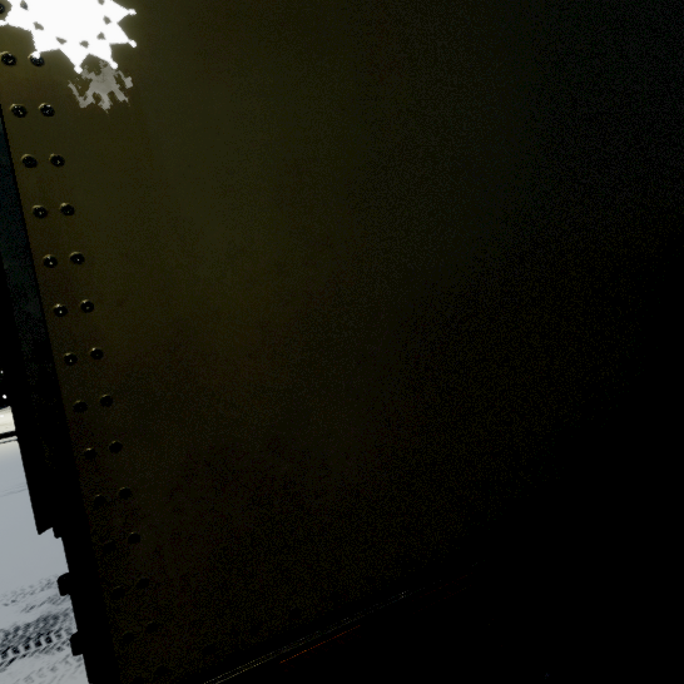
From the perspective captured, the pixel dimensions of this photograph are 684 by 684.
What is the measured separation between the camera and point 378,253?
1.27m

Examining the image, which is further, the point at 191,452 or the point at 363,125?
the point at 363,125

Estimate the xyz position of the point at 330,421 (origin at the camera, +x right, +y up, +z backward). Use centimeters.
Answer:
(-3, -24, -122)

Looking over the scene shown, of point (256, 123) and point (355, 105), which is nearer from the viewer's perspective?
point (256, 123)

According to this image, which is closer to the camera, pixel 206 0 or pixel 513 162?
pixel 206 0

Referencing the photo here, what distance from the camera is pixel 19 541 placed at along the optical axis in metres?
5.28

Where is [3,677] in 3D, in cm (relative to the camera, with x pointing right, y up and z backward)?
(-242, -240, -301)

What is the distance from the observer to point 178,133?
3.53ft

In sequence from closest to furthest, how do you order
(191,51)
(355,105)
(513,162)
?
1. (191,51)
2. (355,105)
3. (513,162)

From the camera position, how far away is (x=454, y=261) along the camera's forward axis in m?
1.36

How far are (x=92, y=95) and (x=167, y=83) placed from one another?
0.19 metres

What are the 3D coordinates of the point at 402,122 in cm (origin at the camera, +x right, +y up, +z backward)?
(20, 72, -129)

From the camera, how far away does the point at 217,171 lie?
1.11 metres

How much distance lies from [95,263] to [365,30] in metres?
1.07

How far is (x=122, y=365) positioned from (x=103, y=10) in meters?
0.74

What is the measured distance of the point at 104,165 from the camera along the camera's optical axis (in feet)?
3.35

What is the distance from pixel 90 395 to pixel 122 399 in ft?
0.23

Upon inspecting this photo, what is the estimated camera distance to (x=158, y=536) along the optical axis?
1.08 meters

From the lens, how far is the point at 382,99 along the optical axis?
127 cm

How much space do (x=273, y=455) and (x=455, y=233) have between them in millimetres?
934

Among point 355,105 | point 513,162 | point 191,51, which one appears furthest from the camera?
point 513,162

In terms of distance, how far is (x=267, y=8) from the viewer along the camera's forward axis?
1147 millimetres

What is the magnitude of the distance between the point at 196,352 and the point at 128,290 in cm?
23
